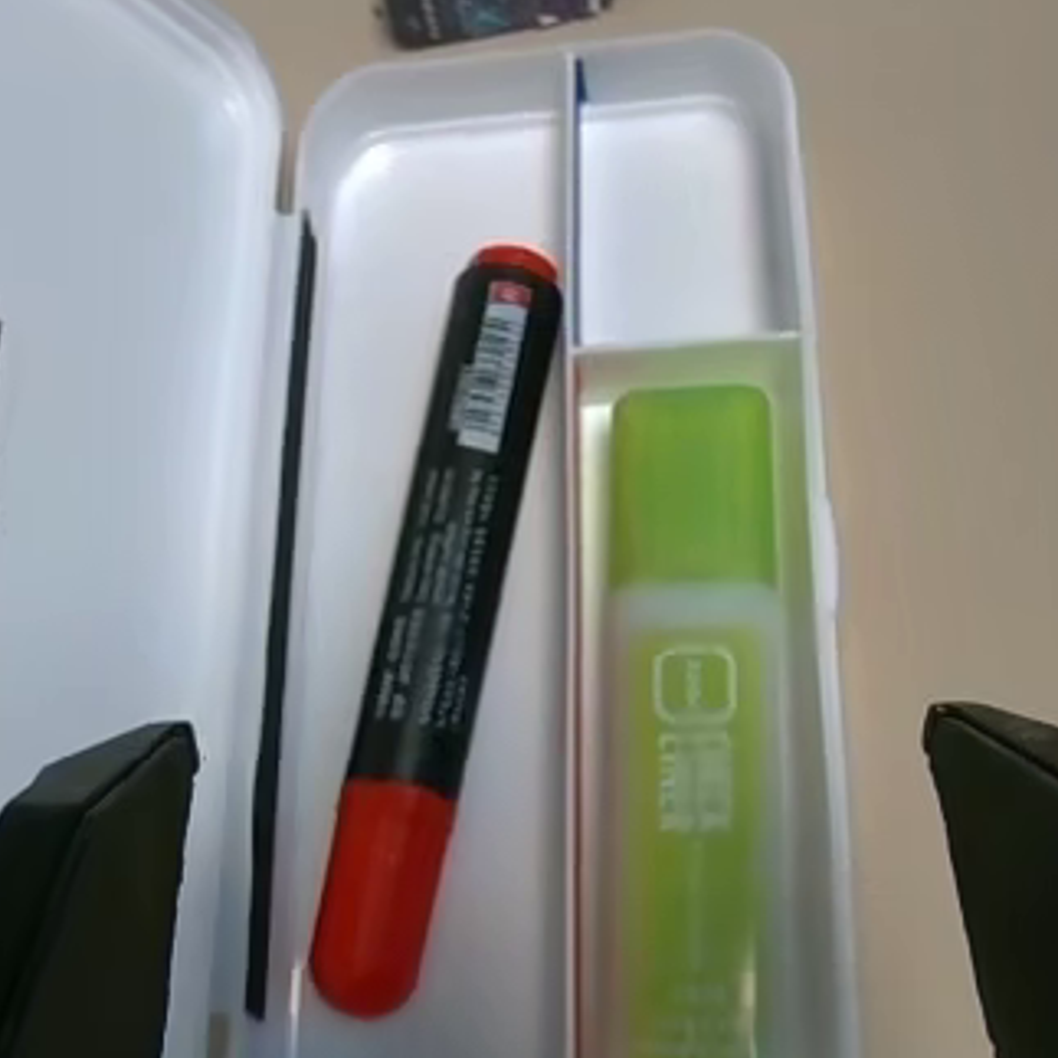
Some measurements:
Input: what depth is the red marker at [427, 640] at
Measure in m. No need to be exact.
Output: Roughly 0.19 m.
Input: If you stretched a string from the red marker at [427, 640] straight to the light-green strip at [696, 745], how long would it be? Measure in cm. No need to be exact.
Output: Roughly 4 cm.
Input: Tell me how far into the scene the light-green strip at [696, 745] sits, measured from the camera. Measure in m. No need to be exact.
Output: Roughly 0.19 m.
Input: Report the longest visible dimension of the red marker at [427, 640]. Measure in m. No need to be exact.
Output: Roughly 0.12 m.
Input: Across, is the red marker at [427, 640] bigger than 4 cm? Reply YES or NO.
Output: NO.
